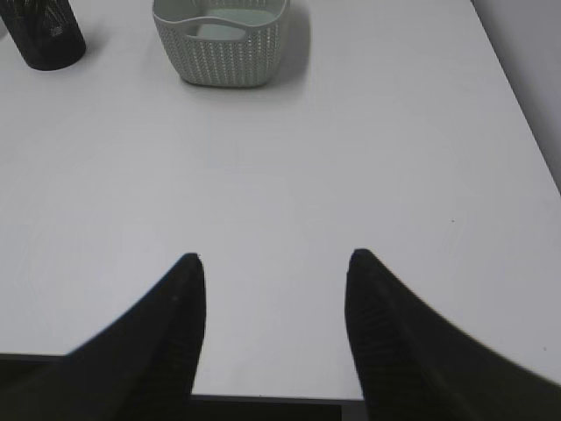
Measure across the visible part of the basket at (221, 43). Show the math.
Physical size ≈ 13.3 cm
Opposite edges: (163, 43), (282, 43)
Apparent size = 282 − 163 = 119 px
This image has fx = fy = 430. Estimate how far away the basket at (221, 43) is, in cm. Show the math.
Depth = focal length × physical size ÷ apparent size = 430 × 13.3 ÷ 119 = 48.1 cm
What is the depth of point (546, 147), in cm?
46.7
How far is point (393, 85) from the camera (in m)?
0.519
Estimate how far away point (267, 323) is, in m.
0.341
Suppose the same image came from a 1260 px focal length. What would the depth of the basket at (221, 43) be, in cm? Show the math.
Depth = focal length × physical size ÷ apparent size = 1260 × 13.3 ÷ 119 = 140.8 cm
